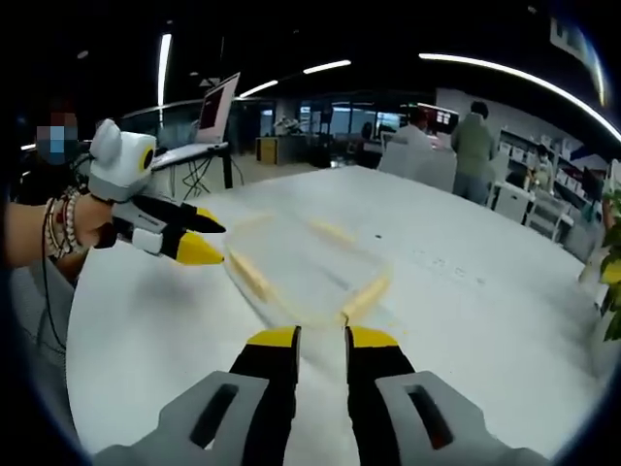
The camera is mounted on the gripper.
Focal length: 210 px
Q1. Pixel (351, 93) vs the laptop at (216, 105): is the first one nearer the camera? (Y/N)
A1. N

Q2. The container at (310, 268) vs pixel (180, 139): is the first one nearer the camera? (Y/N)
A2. Y

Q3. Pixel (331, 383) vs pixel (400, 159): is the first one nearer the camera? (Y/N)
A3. Y

